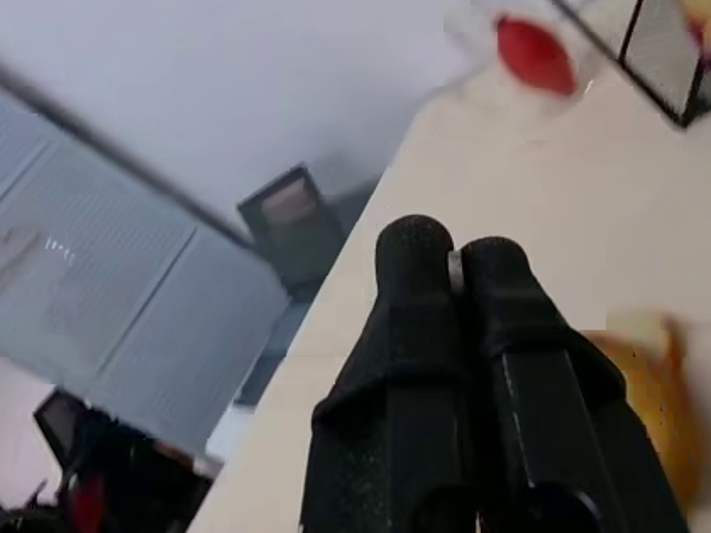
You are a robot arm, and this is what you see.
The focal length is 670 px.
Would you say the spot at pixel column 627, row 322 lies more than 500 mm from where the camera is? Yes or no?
No
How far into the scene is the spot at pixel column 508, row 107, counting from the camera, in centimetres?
64.5 cm
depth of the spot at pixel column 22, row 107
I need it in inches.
56.5 in
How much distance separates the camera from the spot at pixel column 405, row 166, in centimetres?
79.3 cm
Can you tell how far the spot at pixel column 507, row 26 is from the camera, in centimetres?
52.7 cm
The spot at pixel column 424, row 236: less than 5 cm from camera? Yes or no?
No
